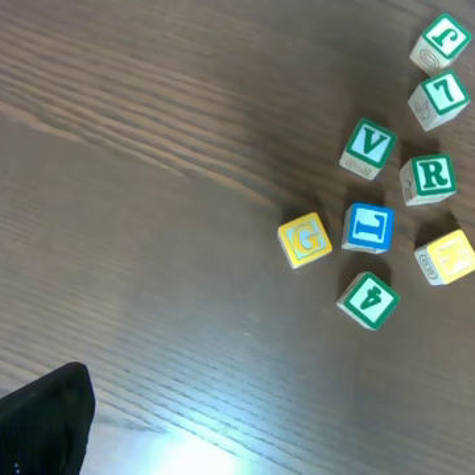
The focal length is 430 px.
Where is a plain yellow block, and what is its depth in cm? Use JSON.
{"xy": [301, 235], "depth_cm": 30.3}
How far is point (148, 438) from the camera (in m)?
0.308
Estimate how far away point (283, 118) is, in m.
0.346
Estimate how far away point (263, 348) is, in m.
0.320
